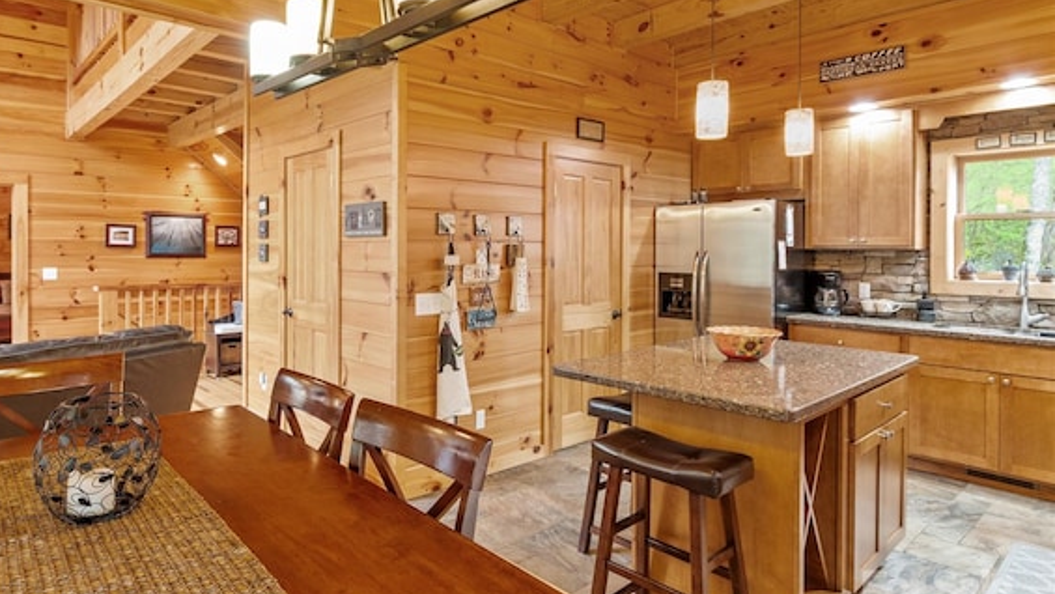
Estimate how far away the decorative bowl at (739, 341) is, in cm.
256.6
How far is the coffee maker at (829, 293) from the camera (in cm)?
442.2
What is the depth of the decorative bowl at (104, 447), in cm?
135.3
